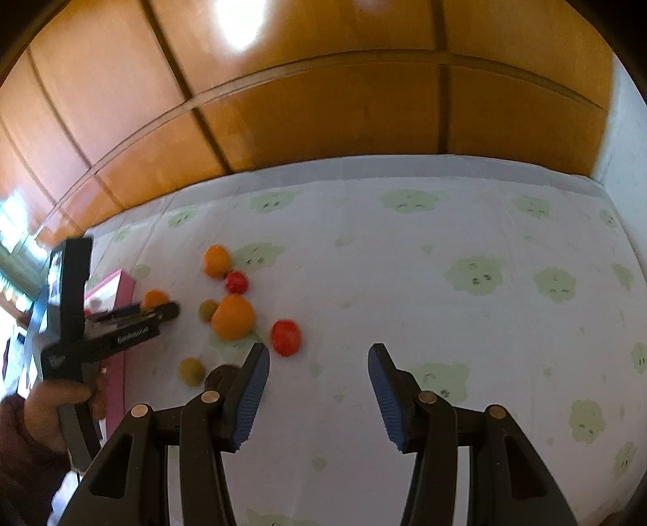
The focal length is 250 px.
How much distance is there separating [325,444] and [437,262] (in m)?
0.188

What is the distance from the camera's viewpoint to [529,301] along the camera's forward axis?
0.568ft

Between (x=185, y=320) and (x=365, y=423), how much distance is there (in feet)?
0.692

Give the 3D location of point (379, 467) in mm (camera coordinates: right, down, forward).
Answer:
(44, 134, 140)

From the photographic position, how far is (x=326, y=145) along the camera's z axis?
35.1 centimetres

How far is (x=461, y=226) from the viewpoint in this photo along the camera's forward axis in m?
0.234

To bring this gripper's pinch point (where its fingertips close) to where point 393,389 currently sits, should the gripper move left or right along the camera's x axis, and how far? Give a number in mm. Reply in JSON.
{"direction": "right", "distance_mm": 24}

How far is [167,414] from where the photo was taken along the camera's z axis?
64 millimetres

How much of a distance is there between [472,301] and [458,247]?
61 mm

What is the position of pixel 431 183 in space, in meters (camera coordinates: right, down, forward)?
(0.144, -0.128, 0.278)

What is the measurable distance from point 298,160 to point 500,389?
1.356 ft

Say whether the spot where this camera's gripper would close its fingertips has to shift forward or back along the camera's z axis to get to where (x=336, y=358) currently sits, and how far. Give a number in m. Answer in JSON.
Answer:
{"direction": "forward", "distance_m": 0.065}

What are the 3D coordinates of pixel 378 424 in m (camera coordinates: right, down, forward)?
(0.044, 0.105, 0.159)

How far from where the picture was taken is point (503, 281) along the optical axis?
0.626 ft

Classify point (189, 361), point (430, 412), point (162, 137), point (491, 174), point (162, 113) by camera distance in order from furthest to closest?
point (162, 137) > point (162, 113) > point (491, 174) > point (189, 361) > point (430, 412)

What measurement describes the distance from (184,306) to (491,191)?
1.332ft

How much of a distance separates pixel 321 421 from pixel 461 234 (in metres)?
0.224

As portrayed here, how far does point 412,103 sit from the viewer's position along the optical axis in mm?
267

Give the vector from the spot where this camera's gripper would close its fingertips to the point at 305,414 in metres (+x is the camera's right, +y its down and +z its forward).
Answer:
(-0.011, 0.066, 0.045)

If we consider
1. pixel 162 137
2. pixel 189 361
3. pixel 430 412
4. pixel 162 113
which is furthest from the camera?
pixel 162 137

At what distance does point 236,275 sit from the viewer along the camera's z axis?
0.239 meters

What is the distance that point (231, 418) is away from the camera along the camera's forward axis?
0.211 ft

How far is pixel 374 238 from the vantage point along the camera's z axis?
24.9 centimetres

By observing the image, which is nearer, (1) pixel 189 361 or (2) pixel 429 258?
(1) pixel 189 361

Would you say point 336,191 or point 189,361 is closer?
point 189,361

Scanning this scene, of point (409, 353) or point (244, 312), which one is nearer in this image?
point (409, 353)

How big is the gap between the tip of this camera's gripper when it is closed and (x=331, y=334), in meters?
0.078
